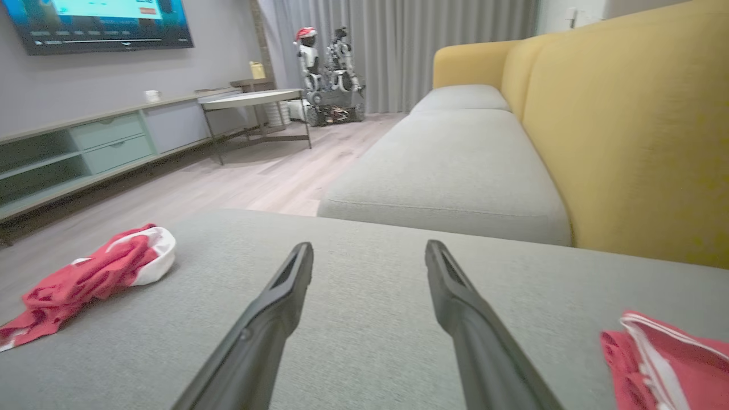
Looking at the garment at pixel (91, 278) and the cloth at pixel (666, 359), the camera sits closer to the cloth.
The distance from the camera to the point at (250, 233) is 48.7 centimetres.
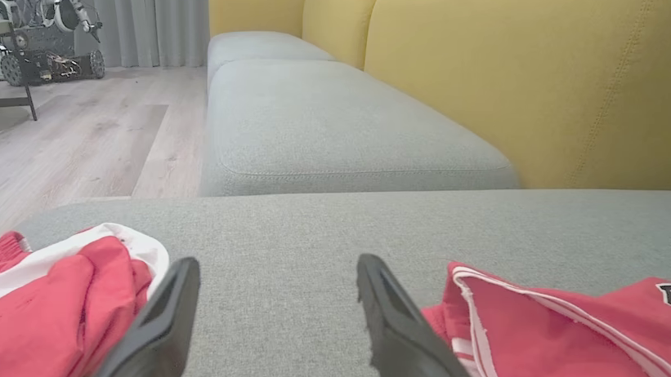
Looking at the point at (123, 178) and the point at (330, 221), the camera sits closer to the point at (330, 221).
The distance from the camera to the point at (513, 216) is 46.3 centimetres.
